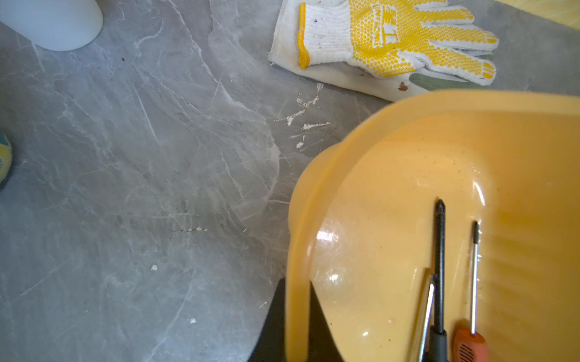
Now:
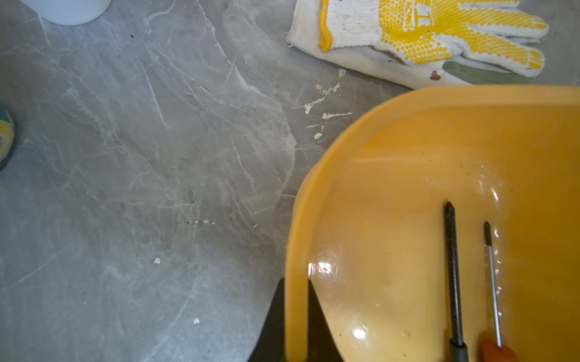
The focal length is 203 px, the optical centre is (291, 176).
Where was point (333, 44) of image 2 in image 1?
[310, 62]
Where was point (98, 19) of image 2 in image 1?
[89, 44]
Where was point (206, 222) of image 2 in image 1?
[199, 229]
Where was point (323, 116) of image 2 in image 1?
[304, 126]
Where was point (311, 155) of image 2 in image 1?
[294, 163]
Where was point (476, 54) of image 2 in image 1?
[437, 67]
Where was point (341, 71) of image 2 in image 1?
[319, 86]
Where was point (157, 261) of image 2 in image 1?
[154, 267]
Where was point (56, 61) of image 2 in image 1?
[51, 85]
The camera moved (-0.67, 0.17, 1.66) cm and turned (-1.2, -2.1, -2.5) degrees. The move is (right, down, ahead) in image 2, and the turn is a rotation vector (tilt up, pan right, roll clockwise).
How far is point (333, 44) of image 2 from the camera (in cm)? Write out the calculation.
Same point in image 1: (310, 62)
Lens distortion: small, but non-square pixels can throw off triangulation
Depth by eye ≈ 18.6 cm
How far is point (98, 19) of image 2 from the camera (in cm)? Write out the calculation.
Same point in image 1: (89, 44)
Lens distortion: small, but non-square pixels can throw off triangulation
Depth by eye ≈ 18.2 cm
